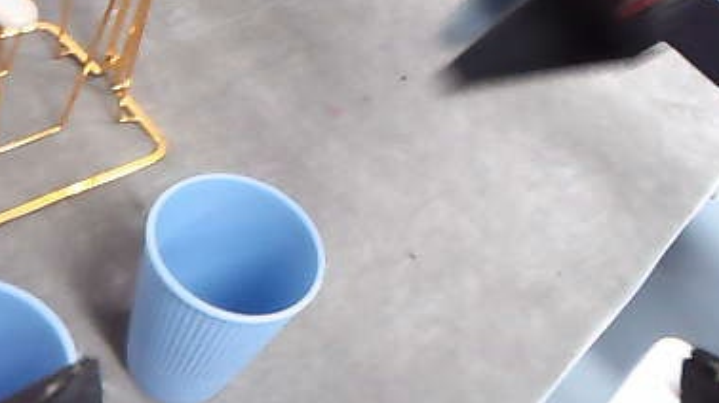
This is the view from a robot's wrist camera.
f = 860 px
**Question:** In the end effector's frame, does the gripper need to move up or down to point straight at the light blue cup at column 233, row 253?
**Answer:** Down.

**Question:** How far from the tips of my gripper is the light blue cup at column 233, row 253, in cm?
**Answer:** 32.1 cm.

